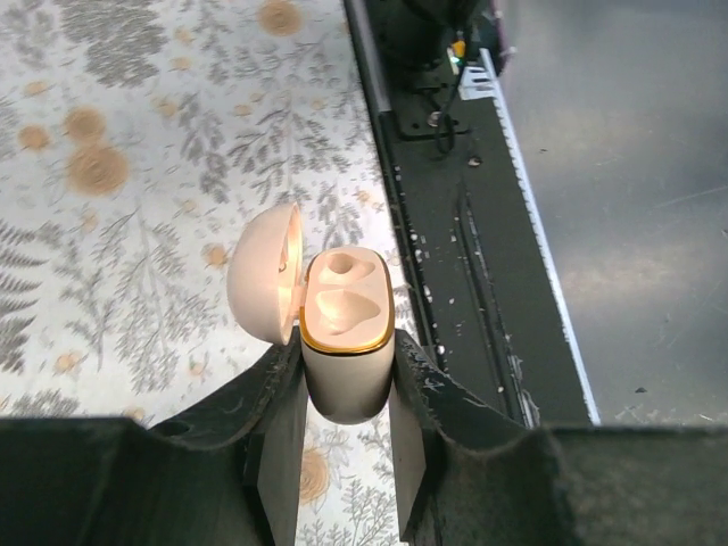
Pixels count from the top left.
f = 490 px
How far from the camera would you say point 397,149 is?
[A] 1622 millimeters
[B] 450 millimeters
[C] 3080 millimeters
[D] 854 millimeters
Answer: [B] 450 millimeters
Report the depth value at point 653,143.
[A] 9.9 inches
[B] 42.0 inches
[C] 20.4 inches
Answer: [C] 20.4 inches
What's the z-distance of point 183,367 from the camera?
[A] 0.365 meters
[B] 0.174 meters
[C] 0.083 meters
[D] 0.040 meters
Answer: [A] 0.365 meters
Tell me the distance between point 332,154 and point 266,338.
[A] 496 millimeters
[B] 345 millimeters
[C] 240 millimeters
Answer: [B] 345 millimeters
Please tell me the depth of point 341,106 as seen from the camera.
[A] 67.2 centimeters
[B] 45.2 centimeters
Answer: [B] 45.2 centimeters
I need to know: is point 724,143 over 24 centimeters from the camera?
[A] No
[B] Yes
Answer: [B] Yes
